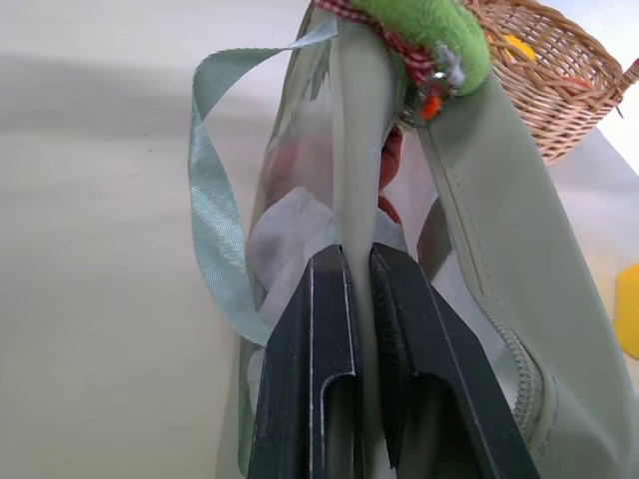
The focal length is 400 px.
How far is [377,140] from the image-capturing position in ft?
0.344

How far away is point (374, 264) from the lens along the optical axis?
8.0 cm

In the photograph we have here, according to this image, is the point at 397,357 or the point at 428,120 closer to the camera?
the point at 397,357

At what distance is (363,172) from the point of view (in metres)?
0.096

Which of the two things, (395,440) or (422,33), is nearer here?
(395,440)

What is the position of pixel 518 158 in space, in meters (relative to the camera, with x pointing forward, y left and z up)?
(0.108, -0.056, 0.022)

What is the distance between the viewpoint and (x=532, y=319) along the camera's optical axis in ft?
0.285

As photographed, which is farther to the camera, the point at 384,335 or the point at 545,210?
the point at 545,210

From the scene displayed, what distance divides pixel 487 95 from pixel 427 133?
0.067ft

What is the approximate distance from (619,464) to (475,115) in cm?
9.2

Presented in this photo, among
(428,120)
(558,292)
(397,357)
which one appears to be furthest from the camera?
(428,120)

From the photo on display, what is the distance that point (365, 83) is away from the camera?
10.8 cm

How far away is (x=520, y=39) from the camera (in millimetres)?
487

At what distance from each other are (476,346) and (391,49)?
0.087m

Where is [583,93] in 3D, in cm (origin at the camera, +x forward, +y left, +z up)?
(36.7, -25.3, 13.8)

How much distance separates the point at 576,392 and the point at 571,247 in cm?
3.4

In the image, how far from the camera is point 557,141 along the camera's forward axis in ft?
1.378

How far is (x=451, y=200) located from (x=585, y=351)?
49mm

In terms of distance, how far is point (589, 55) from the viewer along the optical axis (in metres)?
0.427

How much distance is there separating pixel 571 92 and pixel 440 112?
324 millimetres

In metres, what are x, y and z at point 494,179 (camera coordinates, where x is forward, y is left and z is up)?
(0.109, -0.050, 0.017)

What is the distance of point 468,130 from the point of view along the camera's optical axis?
0.387 feet

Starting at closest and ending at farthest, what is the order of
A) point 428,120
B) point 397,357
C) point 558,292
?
1. point 397,357
2. point 558,292
3. point 428,120
